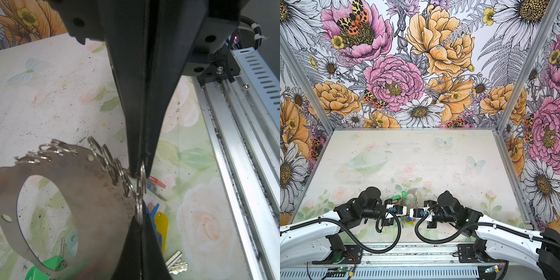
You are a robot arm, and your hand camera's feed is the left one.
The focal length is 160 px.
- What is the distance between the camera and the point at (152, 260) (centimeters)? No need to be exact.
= 6
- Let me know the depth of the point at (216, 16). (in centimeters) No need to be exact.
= 8
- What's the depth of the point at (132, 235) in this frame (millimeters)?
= 77
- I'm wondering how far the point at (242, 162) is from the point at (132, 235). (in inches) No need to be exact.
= 7
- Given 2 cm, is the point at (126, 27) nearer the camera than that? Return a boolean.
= False
